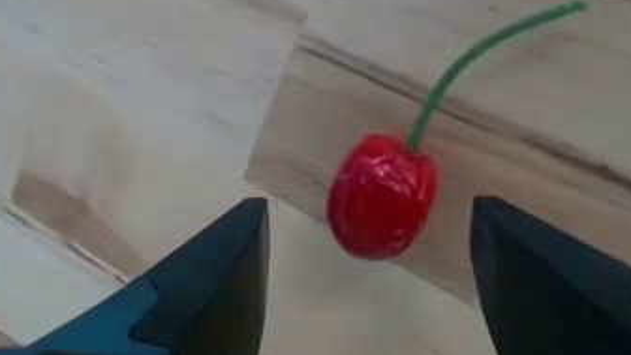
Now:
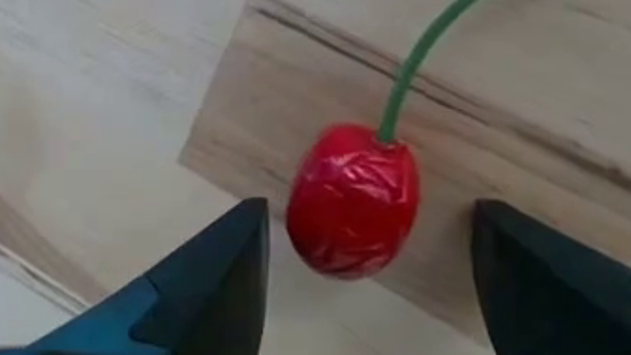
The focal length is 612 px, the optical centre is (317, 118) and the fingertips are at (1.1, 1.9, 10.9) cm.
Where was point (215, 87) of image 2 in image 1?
[271, 114]
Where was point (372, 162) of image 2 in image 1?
[398, 165]
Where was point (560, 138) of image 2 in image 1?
[555, 141]
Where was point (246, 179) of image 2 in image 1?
[300, 189]
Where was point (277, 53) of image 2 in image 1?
[320, 83]
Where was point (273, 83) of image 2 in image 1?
[318, 108]
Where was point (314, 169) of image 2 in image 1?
[350, 171]
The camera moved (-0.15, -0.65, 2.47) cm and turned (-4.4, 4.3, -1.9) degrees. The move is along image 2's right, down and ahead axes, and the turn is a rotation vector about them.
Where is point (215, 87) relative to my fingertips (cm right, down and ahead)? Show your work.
Same point in image 1: (271, 114)
Lens distortion: small
Corrected for the turn = (271, 114) rotated by (4.4, -4.3, 1.9) degrees = (225, 64)
Disparity in y = 64 - 87 = -23 px
Pixels from centre = 64 - 118 = -54 px
Depth = (focal length × move down - pixels from centre × move ahead) / disparity = (612 × (-0.65) - (-54) × 2.47) / (-23) = (-397.8 - (-133.38)) / (-23) = -264.42 / (-23) = 11.5 cm
Right of the camera = (x - centre x) × depth / focal length = (215 - 317) × 11.5 / 612 = -1.9 cm
Down from the camera = (y - centre y) × depth / focal length = (87 - 118) × 11.5 / 612 = -0.6 cm
From the fingertips = (right, down, depth) - fingertips = (-1.9, -0.6, 11.5) - (1.1, 1.9, 10.9) = (-3.0, -2.5, 0.6) cm
If I closed now, would that point be between the fingertips? no
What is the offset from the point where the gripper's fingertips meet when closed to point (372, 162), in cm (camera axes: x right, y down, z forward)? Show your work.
Same point in image 1: (398, 165)
Lens distortion: small
Corrected for the turn = (398, 165) rotated by (4.4, -4.3, 1.9) degrees = (351, 120)
Disparity in y = 120 - 162 = -42 px
Pixels from centre = 120 - 118 = 2 px
Depth = (focal length × move down - pixels from centre × move ahead) / disparity = (612 × (-0.65) - 2 × 2.47) / (-42) = (-397.8 - 4.94) / (-42) = -402.74 / (-42) = 9.6 cm
Right of the camera = (x - centre x) × depth / focal length = (372 - 317) × 9.6 / 612 = 0.9 cm
Down from the camera = (y - centre y) × depth / focal length = (162 - 118) × 9.6 / 612 = 0.7 cm
From the fingertips = (right, down, depth) - fingertips = (0.9, 0.7, 9.6) - (1.1, 1.9, 10.9) = (-0.2, -1.2, -1.3) cm
If I closed now, would that point be between the fingertips? maybe
